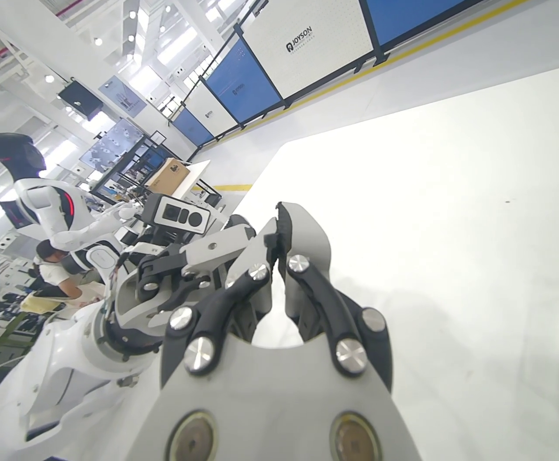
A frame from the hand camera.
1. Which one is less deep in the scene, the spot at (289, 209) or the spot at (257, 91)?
spot at (289, 209)
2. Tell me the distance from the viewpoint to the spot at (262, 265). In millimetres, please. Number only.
89
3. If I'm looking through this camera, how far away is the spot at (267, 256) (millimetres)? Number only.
100
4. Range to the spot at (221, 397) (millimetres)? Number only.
53
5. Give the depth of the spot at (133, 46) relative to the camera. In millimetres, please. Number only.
4072
